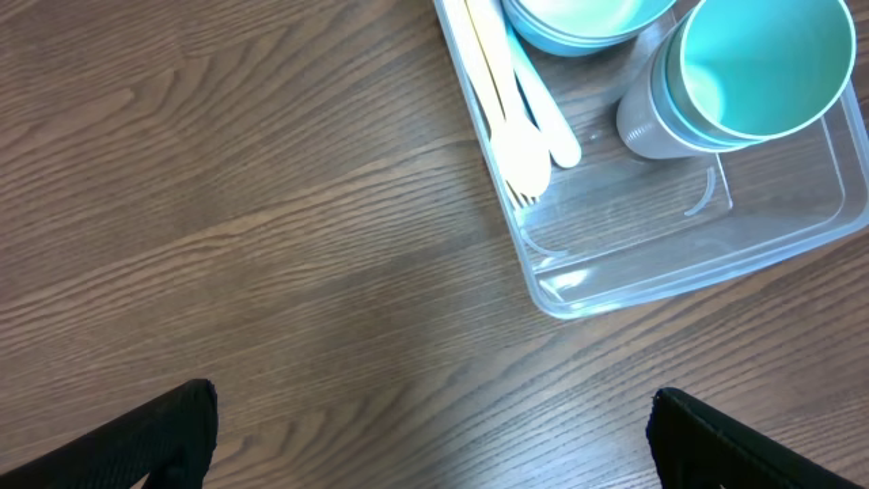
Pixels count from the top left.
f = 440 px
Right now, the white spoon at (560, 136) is 25.7 centimeters from the gripper tips.
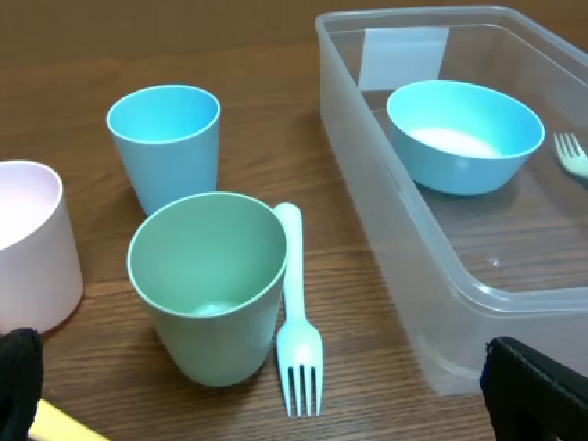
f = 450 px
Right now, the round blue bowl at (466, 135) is 35.9 centimeters from the gripper tips.
